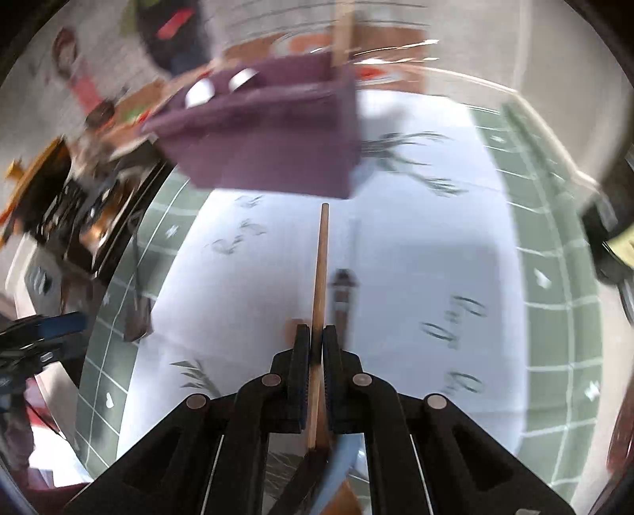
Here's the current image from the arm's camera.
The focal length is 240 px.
| the surface at (142, 243) farther than the surface at (352, 234) by | 1.4 inches |
| the surface at (451, 111) range from camera | 9.7 inches |
| range delta the surface at (136, 120) minus the surface at (457, 100) | 5.5 inches |
| line length the surface at (136, 120) to the surface at (300, 231) | 22.6 inches |
| depth to the surface at (457, 345) | 5.1 inches |
| range the surface at (352, 234) to the surface at (142, 243) | 8.6 inches |
| range the surface at (457, 100) to the surface at (451, 111) | 1.6 inches |
